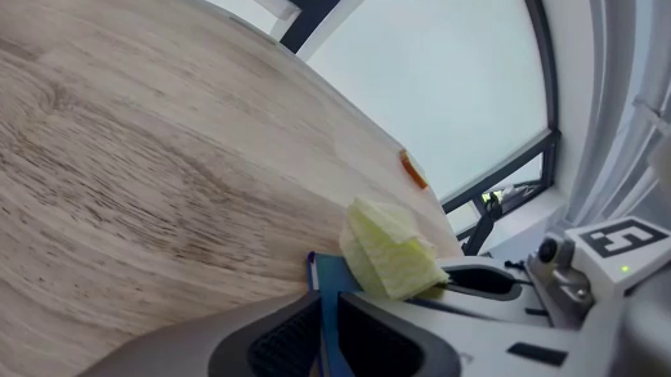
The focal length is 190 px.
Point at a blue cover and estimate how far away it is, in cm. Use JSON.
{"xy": [340, 375], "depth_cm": 9.6}
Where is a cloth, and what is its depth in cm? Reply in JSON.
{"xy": [388, 250], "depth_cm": 11.0}
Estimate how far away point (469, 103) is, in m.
0.891
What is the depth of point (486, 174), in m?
1.320
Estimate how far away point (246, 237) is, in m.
0.103
